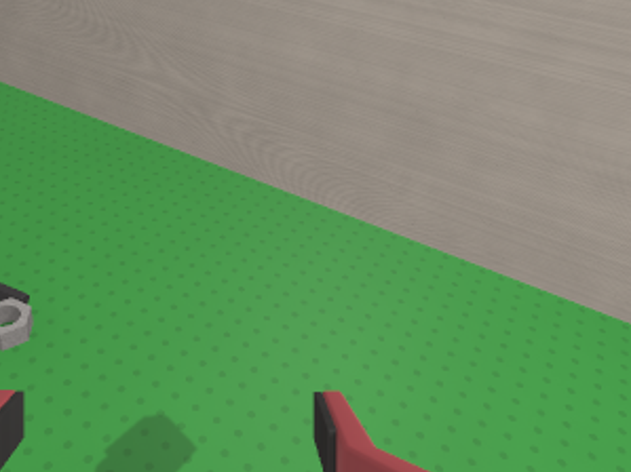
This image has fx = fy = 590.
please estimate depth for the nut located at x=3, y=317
I'd say 20.9 centimetres.
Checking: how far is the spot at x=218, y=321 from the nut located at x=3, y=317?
Straight line: 8.1 centimetres.
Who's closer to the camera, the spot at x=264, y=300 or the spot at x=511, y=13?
The spot at x=264, y=300 is in front.
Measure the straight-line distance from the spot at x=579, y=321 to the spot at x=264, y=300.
About 13.2 centimetres, straight-line.
